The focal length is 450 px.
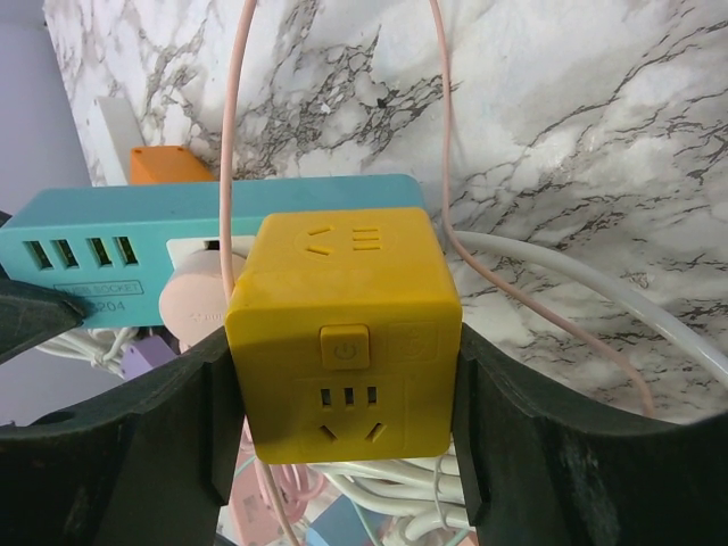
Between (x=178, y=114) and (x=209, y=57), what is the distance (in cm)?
7.4

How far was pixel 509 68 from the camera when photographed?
0.192m

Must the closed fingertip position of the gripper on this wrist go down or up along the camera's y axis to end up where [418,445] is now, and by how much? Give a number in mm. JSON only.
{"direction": "down", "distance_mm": 27}

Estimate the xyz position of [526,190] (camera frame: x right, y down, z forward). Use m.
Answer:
(0.071, -0.038, 0.198)

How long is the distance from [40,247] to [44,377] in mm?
538

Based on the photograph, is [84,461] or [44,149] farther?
[44,149]

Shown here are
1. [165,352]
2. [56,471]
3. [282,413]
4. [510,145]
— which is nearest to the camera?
[56,471]

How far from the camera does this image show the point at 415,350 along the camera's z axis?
10.8 cm

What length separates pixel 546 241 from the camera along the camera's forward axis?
0.198 metres

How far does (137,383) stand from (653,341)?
0.183 metres

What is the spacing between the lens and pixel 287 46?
0.281 m

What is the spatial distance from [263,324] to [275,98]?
0.786 feet

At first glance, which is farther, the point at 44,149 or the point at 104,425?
the point at 44,149

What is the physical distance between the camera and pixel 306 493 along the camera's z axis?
0.372 metres

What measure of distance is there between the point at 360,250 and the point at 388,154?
141mm

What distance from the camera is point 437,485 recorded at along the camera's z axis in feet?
0.575

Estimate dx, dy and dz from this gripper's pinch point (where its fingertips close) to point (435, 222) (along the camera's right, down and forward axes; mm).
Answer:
(42, -47, 86)

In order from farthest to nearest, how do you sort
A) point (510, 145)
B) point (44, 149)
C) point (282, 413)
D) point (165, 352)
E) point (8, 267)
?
1. point (44, 149)
2. point (165, 352)
3. point (510, 145)
4. point (8, 267)
5. point (282, 413)

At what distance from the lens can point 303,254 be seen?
0.389ft

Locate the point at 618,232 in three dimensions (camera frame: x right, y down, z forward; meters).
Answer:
(0.100, -0.017, 0.177)

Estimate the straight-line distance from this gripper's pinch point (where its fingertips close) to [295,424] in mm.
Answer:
39

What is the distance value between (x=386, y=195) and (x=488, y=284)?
82mm

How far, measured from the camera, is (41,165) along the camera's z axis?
0.603m

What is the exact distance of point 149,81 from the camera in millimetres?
417

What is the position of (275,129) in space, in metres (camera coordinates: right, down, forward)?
(-0.063, -0.101, 0.306)

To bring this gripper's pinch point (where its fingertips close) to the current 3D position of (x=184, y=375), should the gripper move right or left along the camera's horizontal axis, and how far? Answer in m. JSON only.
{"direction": "left", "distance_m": 0.034}

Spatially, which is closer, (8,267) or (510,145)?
(8,267)
